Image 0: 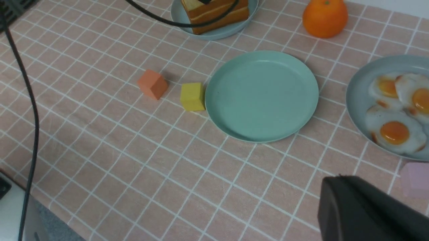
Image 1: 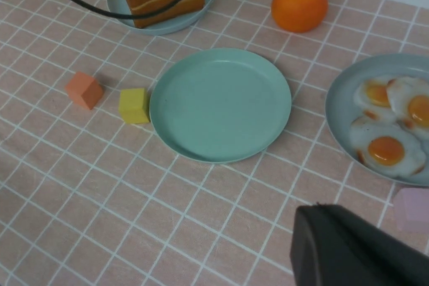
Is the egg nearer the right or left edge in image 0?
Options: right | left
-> right
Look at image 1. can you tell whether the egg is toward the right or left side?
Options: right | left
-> right
